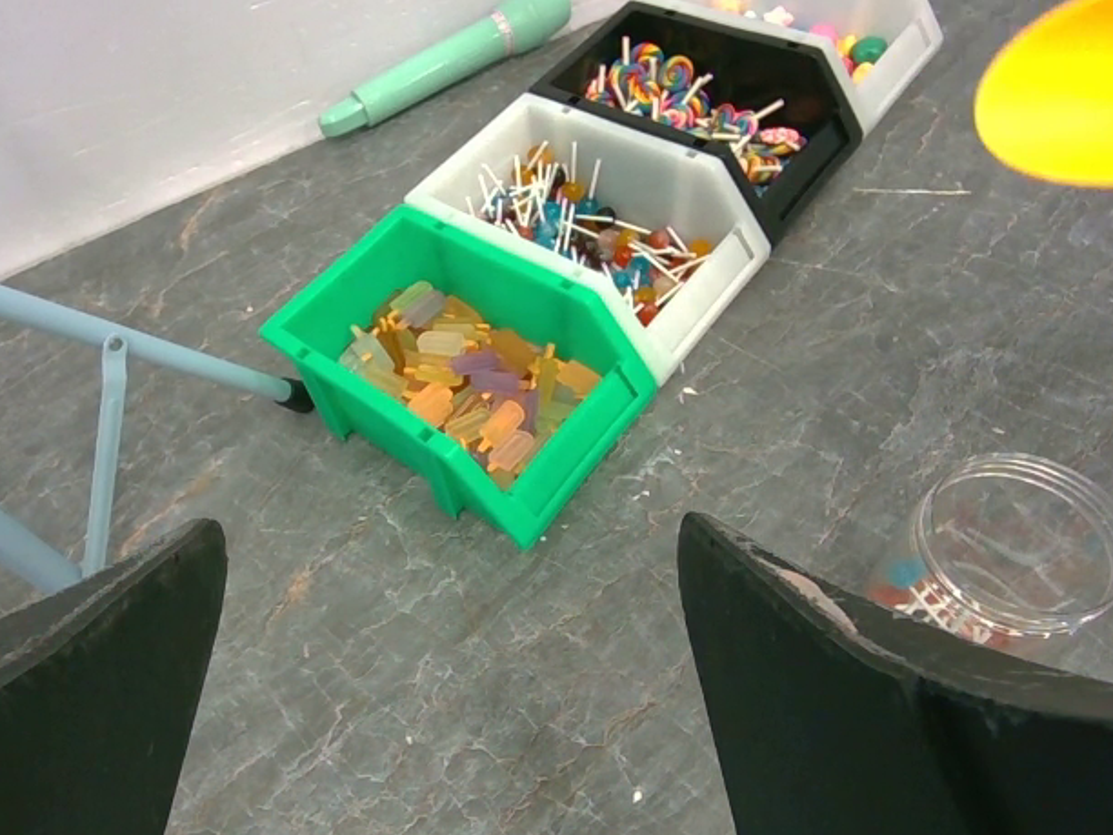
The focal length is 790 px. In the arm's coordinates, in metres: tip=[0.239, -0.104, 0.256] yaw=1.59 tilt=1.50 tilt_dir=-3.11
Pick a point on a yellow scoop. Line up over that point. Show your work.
Yellow scoop: pixel (1095, 97)
Going straight down, the gripper lands at: (551, 793)
Offset right in the image ≈ 0.182 m
Offset up in the image ≈ 0.134 m
Image right, in the arm's axes = (cos(yaw), sin(yaw)) = (cos(1.59), sin(1.59)) = (-0.019, 1.000)
Image up, in the arm's axes = (-sin(yaw), cos(yaw)) = (-1.000, -0.019)
Move = offset right * image right + offset up * image up = 0.182 * (-0.019, 1.000) + 0.134 * (-1.000, -0.019) = (-0.137, 0.179) m
New position = tip + move = (0.239, -0.104) + (-0.137, 0.179) = (0.102, 0.075) m
Length of the move = sqrt((-0.137)^2 + 0.179^2) = 0.225 m
Lined up already (within 0.02 m)? 0.225 >= 0.02, so no
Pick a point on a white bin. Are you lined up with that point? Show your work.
White bin: pixel (668, 186)
Going straight down, the gripper lands at: (551, 793)
Offset right in the image ≈ 0.098 m
Offset up in the image ≈ 0.323 m
Image right, in the arm's axes = (cos(yaw), sin(yaw)) = (cos(1.59), sin(1.59)) = (-0.019, 1.000)
Image up, in the arm's axes = (-sin(yaw), cos(yaw)) = (-1.000, -0.019)
Move = offset right * image right + offset up * image up = 0.098 * (-0.019, 1.000) + 0.323 * (-1.000, -0.019) = (-0.325, 0.092) m
New position = tip + move = (0.239, -0.104) + (-0.325, 0.092) = (-0.086, -0.012) m
Length of the move = sqrt((-0.325)^2 + 0.092^2) = 0.338 m
Lined up (within 0.02 m)? 0.338 >= 0.02, so no
